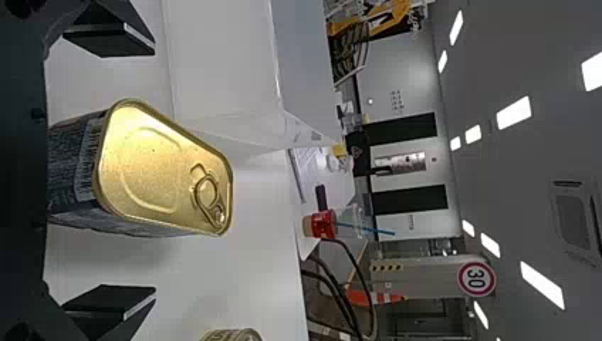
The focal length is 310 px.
> Is the spot at pixel (121,174) at a shallower depth than the spot at pixel (521,138)?
(A) No
(B) Yes
B
> Estimate depth: the spot at pixel (137,139).
(A) 1.406 m
(B) 0.651 m
(C) 0.302 m
(D) 0.140 m
D
> So how far away from us is the spot at pixel (213,23) in this picture?
(A) 0.344 m
(B) 0.223 m
B
> please estimate depth for the spot at pixel (386,67)
(A) 7.262 m
(B) 4.736 m
(C) 3.088 m
(D) 2.014 m
A
> Hey, which is nearer the camera, the spot at pixel (252,206) or the spot at pixel (107,103)?
(A) the spot at pixel (107,103)
(B) the spot at pixel (252,206)
A
